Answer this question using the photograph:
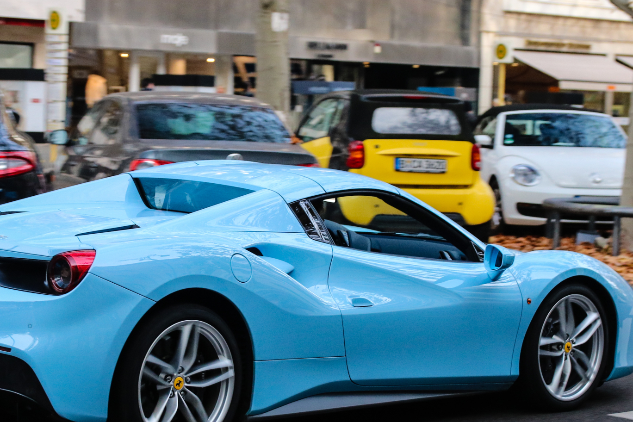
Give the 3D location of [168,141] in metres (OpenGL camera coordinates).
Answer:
(-1.28, 0.60, -11.26)

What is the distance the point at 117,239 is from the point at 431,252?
1.86 m

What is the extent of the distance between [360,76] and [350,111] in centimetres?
2934

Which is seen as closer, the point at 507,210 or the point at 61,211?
the point at 61,211

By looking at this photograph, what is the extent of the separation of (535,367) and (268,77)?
46.0 ft

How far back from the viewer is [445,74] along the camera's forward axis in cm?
4540

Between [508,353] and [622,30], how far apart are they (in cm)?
4517

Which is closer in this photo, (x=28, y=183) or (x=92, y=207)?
(x=92, y=207)

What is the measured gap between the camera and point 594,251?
47.6 feet

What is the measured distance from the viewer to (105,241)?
4837 mm

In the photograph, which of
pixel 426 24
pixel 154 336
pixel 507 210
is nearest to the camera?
pixel 154 336

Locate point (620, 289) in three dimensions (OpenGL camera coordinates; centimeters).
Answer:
(156, -41, -680)

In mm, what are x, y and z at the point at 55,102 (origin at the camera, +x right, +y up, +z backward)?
(-5965, 2474, -29547)

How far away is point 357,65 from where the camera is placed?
1694 inches

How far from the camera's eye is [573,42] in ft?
157

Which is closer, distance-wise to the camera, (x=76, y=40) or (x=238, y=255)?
(x=238, y=255)

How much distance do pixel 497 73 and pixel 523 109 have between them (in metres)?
29.3

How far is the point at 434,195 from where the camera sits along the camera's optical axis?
13966 millimetres

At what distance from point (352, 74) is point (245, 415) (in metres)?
38.1

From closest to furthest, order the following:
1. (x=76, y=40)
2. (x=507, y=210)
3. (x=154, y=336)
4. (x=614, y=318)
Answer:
(x=154, y=336) < (x=614, y=318) < (x=507, y=210) < (x=76, y=40)

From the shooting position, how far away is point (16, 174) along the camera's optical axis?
7947 millimetres

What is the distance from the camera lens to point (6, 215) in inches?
210

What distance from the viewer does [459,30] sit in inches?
1796
